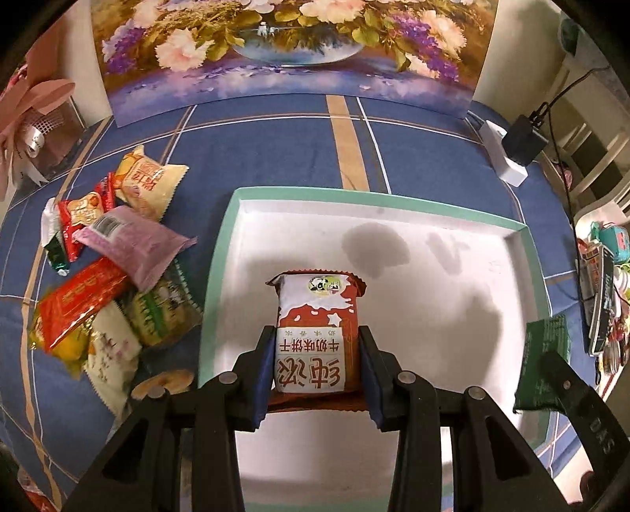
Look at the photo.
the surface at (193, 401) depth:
6.5 centimetres
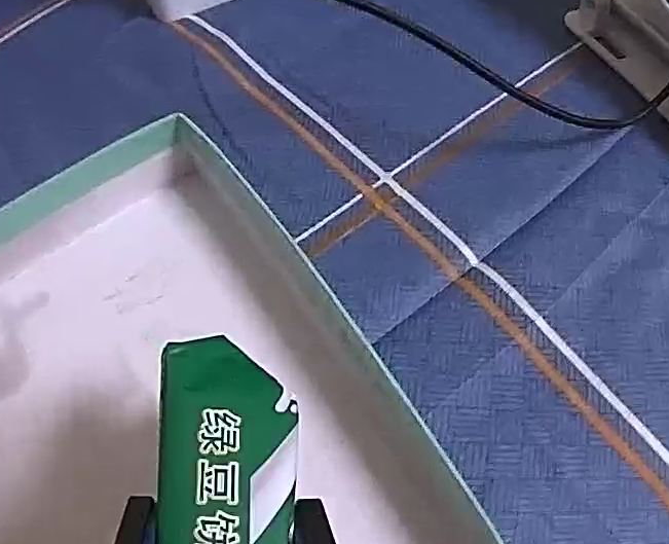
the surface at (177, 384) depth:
11.2 centimetres
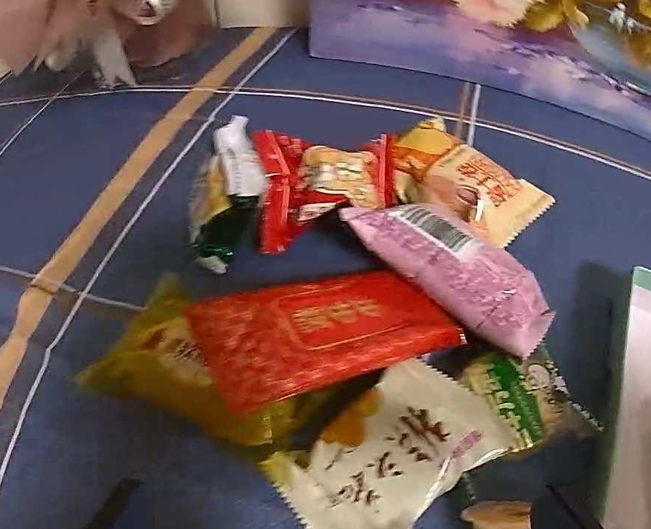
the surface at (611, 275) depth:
24.7 centimetres
